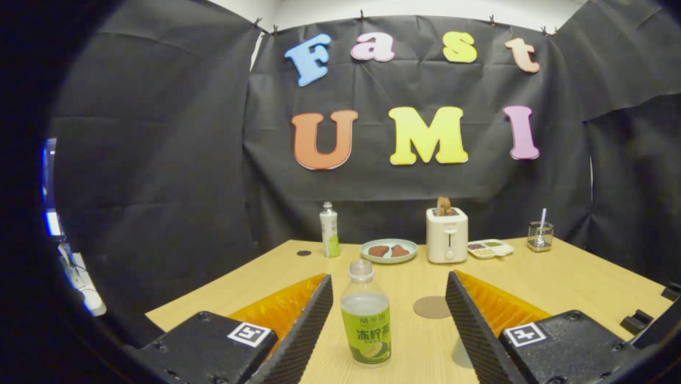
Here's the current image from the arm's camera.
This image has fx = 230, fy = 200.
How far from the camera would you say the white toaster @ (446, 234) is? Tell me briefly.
Close to 627 mm.
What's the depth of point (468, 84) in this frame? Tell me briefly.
I'd estimate 885 mm.
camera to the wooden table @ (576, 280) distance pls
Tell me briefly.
304 mm or so.
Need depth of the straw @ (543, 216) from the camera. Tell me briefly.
605 mm.
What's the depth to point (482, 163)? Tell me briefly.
It's 874 mm away.
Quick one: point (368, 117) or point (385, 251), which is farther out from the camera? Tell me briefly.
It would be point (368, 117).
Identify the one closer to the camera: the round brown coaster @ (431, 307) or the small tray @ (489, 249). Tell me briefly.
I'd say the round brown coaster.
